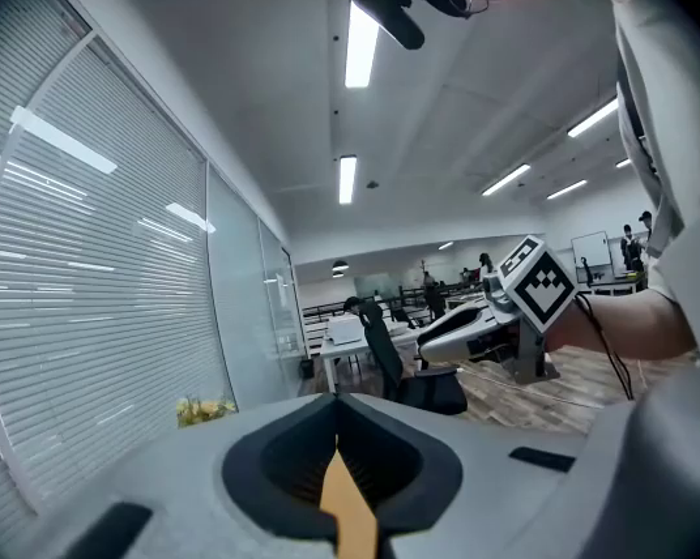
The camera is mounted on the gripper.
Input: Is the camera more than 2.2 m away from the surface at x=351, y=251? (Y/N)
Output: Y
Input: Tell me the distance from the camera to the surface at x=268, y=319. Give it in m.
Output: 1.98
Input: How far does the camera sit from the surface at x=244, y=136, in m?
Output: 1.98
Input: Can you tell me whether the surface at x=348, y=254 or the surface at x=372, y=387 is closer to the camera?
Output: surface at x=372, y=387
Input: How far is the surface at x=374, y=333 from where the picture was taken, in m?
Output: 1.30
